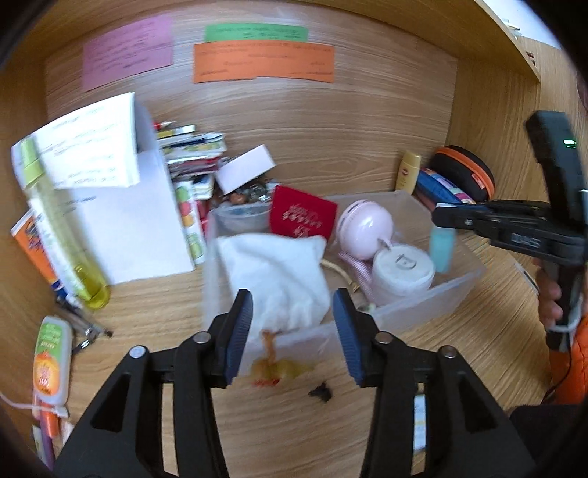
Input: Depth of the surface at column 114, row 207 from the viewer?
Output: The surface at column 114, row 207 is at a depth of 18.2 centimeters.
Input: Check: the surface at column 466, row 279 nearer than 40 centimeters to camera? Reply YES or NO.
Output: YES
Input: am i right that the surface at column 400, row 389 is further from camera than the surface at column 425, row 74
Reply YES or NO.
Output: NO
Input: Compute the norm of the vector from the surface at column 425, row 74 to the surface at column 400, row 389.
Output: In the real scene, the surface at column 425, row 74 and the surface at column 400, row 389 are separated by 50.8 centimeters, point to point.
